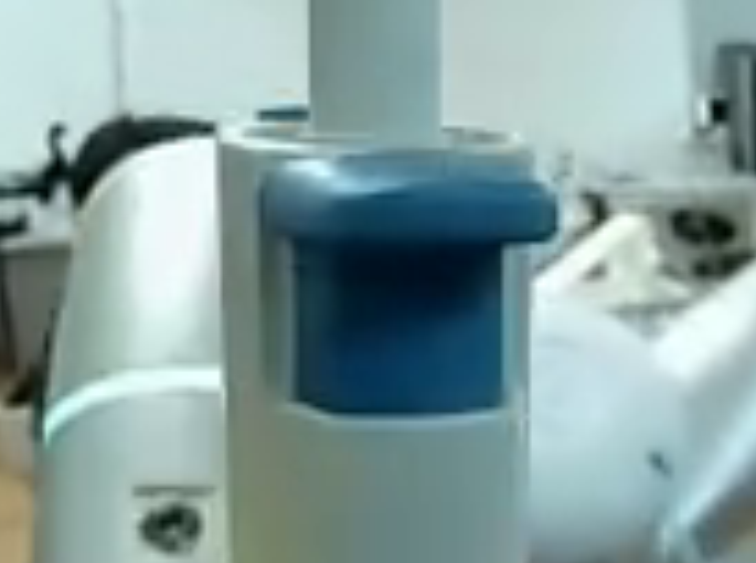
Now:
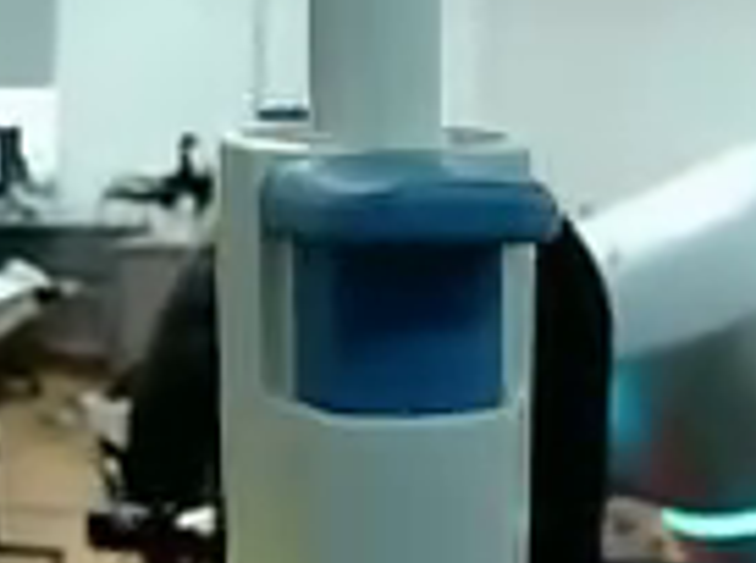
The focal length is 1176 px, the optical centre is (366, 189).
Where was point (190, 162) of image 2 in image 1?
[61, 152]
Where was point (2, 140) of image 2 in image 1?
out of view
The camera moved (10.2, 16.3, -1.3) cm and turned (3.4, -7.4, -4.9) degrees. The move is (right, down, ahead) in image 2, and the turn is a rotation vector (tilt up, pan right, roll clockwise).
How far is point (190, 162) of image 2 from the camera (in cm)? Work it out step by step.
In image 1: (61, 152)
Lens distortion: small
Without the rotation = (61, 152) rotated by (-3.4, 7.4, 4.9) degrees = (220, 203)
Shift in y = 203 - 162 = 41 px
Pixels from centre = 203 - 189 = 14 px
Depth = (focal length * move down - pixels from centre * move ahead) / shift = (1176 * 16.3 - 14 * (-1.3)) / 41 = (19168.8 - (-18.2)) / 41 = 19187 / 41 = 468.0 cm
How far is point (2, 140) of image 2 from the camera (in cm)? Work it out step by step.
In image 1: out of view, so can't triangulate
Depth ≈ 564.6 cm
